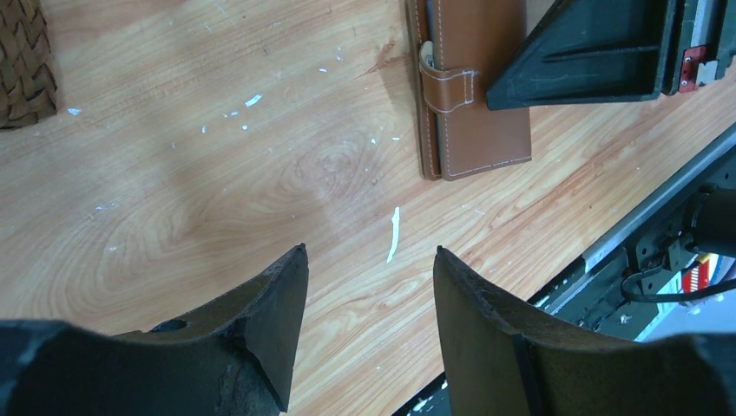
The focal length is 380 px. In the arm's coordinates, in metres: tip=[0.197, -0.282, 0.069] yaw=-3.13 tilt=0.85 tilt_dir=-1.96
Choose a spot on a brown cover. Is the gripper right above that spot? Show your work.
Brown cover: at (482, 142)
Going straight down, the gripper lands at: (325, 230)
Gap right in the picture ≈ 0.091 m
Gap up in the picture ≈ 0.050 m
Picture right, in the arm's axes = (cos(yaw), sin(yaw)) = (cos(-3.13), sin(-3.13)) = (-1.000, -0.012)
Picture up, in the arm's axes = (-sin(yaw), cos(yaw)) = (0.012, -1.000)
Move = gap right × picture right + gap up × picture up = 0.091 × (-1.000, -0.012) + 0.050 × (0.012, -1.000) = (-0.090, -0.051) m
Goal = tip + move = (0.197, -0.282) + (-0.090, -0.051) = (0.107, -0.333) m
Distance to move = √((-0.090)² + (-0.051)²) = 0.103 m
Lined up (within 0.02 m)? 0.103 ≥ 0.02, so no
